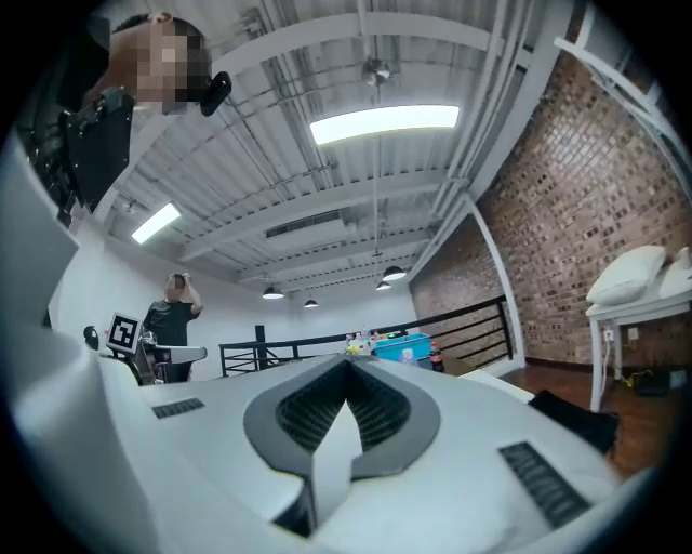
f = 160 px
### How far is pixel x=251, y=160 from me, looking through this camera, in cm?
Close to 159 centimeters.

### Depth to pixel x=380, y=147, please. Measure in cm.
176 centimeters or so.

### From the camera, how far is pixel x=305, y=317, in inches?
228 inches from the camera.

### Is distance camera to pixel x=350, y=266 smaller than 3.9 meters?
no

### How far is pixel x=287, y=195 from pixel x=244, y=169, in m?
The distance is about 0.74 meters.

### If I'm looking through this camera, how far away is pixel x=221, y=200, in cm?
Depth: 203 centimeters.

